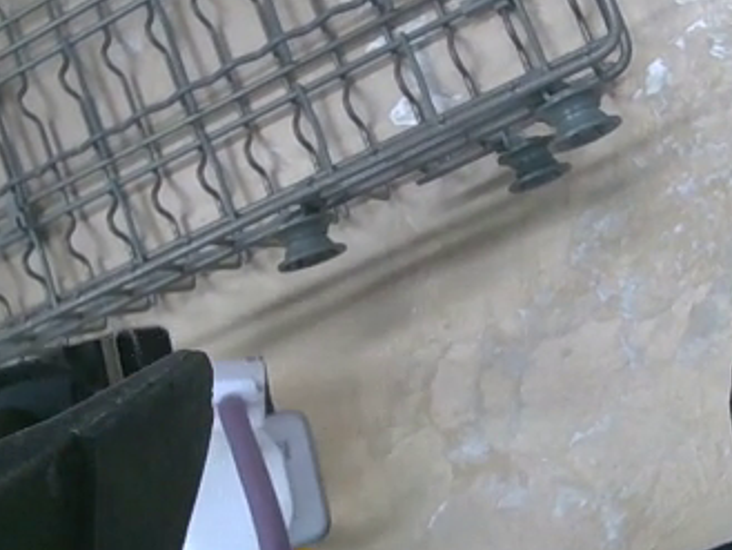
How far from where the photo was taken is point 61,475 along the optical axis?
103 mm

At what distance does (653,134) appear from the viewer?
38.8cm

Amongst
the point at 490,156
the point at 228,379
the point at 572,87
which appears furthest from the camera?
the point at 490,156

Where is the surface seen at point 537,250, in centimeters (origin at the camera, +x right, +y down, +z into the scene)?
(8.2, -1.2, 40.9)

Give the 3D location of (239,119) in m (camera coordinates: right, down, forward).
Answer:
(-0.064, -0.080, 0.460)

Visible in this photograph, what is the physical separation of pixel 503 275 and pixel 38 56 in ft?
0.946

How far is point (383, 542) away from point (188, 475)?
31.6 cm

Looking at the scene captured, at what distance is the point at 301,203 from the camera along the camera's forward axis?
36.2cm

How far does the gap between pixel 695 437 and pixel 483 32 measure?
214 mm

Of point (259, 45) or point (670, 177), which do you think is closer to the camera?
point (670, 177)

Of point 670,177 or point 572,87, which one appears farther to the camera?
point 670,177

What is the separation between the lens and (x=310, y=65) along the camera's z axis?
0.450 m

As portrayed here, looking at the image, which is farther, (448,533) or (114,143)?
(114,143)

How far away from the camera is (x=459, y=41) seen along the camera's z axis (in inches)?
16.54

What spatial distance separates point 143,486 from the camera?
12.5 centimetres

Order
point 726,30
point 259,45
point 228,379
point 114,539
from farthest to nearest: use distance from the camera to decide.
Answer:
point 259,45
point 726,30
point 228,379
point 114,539

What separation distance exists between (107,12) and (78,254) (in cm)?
13.3

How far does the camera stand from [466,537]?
42.4cm

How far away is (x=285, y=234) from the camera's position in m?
0.359

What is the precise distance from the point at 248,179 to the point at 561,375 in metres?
0.189

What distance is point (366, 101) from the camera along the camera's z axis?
439mm

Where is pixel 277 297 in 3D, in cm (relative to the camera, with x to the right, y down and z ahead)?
(-4.5, 1.1, 46.0)

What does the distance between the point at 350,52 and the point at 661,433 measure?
23.9 centimetres
